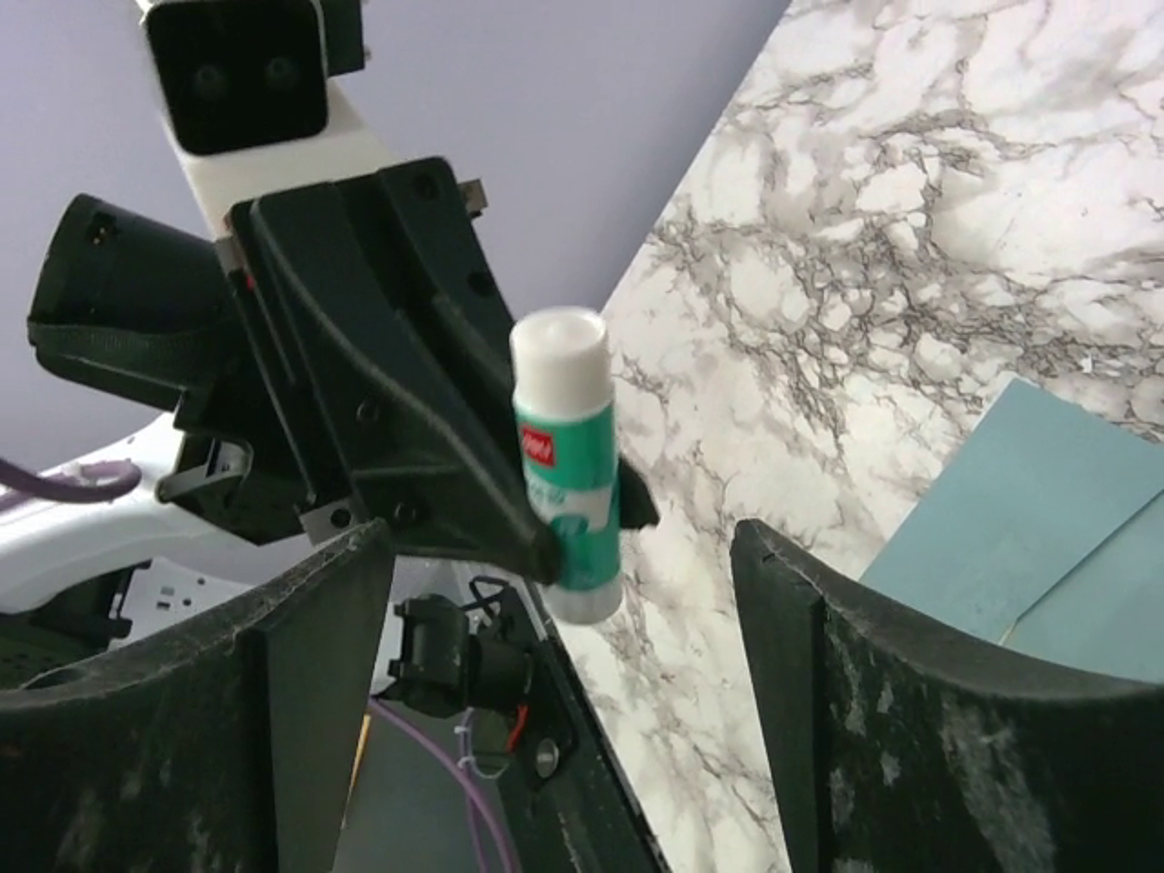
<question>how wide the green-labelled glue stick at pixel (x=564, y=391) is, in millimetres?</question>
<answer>About 18 mm.</answer>
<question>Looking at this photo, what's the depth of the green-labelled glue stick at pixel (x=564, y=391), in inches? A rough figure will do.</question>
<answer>About 5 in.</answer>
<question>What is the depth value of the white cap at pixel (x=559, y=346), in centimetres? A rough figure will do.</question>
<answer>About 12 cm.</answer>
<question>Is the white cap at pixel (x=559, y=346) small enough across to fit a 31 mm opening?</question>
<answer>Yep.</answer>
